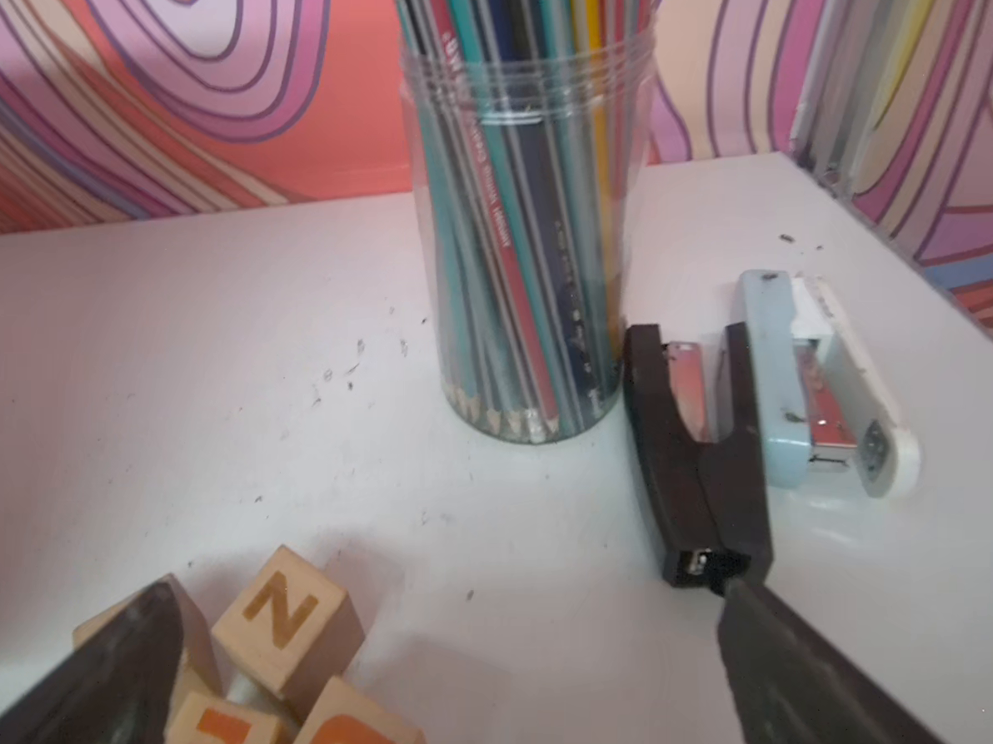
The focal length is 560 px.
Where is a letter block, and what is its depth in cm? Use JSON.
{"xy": [286, 632], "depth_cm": 16.5}
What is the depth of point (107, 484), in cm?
24.7
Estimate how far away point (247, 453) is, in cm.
25.4
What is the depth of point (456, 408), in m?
0.259
